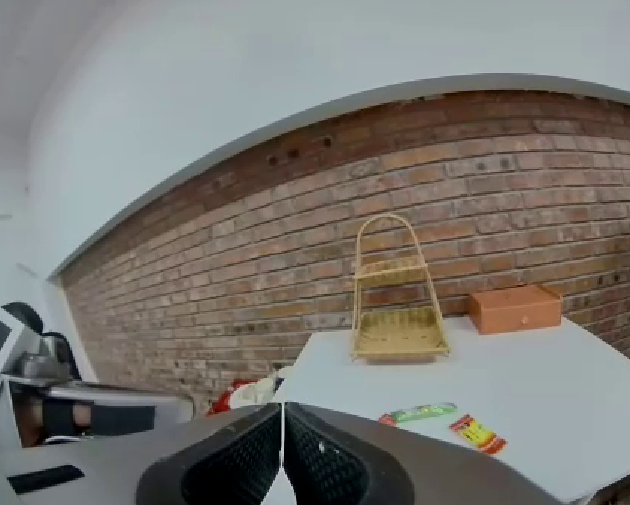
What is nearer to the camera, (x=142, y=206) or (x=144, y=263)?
(x=142, y=206)

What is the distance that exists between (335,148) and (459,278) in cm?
56.2

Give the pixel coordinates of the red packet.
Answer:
(476, 434)

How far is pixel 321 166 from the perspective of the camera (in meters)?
0.742

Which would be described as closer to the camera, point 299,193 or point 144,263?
point 299,193

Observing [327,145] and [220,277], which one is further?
[220,277]

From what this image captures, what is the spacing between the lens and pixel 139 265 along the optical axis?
3.264 ft

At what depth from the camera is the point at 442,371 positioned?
0.416 metres

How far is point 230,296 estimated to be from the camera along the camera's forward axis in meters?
0.860

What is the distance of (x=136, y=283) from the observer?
1.013 meters

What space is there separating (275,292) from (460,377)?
629 mm

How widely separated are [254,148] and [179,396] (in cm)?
83.4

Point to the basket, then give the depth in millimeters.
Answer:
(399, 299), 709 millimeters

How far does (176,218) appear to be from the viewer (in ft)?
2.959

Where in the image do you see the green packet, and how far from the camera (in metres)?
[420,413], 0.302 metres

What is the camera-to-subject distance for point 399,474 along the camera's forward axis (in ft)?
0.147

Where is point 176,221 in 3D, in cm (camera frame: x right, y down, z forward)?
(-60.8, -15.7, 90.4)

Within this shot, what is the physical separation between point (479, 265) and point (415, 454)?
2.499ft

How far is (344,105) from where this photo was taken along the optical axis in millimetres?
618

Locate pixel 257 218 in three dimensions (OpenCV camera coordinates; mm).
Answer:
(-205, -126, 808)
